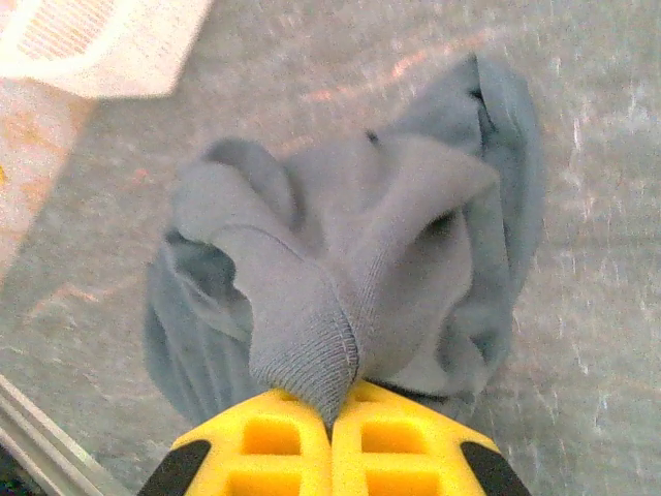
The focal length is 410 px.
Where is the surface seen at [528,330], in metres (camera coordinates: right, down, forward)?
(0.120, 0.053, 0.250)

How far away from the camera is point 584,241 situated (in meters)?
0.253

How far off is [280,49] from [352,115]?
14.1 cm

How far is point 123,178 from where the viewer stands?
48.3 cm

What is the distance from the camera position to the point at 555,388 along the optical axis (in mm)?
235

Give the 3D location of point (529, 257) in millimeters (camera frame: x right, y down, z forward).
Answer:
(125, 8, 258)

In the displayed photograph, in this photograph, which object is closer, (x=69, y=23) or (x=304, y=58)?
(x=304, y=58)

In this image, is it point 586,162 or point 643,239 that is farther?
point 586,162

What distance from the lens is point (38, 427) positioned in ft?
1.337

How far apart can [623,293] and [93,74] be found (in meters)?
0.521

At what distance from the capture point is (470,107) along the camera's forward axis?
0.289 meters

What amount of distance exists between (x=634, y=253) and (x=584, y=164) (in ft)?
0.218

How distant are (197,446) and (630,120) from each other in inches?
12.52

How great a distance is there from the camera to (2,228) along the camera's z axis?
1.908 ft

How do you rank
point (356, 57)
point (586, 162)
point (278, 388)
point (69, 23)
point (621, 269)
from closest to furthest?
1. point (278, 388)
2. point (621, 269)
3. point (586, 162)
4. point (356, 57)
5. point (69, 23)

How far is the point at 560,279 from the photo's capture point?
252 mm

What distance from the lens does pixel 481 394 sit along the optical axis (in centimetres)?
24.9

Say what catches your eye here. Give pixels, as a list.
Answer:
- t-shirt (351, 259)
